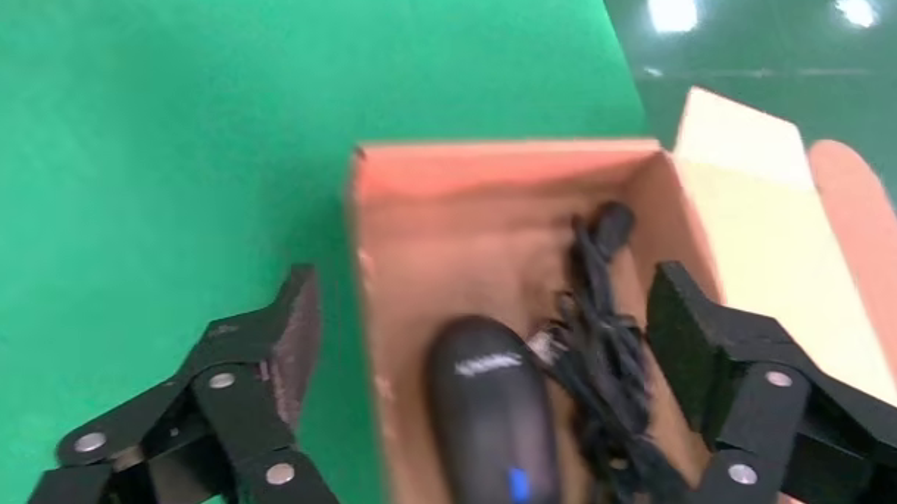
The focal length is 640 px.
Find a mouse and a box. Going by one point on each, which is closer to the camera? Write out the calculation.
Mouse: pixel (488, 404), depth ≈ 28.8 cm
Box: pixel (441, 272), depth ≈ 33.6 cm
Comparison: 28.8 < 33.6
Closer: mouse
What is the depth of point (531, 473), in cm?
28.5
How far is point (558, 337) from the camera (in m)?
0.327
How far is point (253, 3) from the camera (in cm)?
37.6
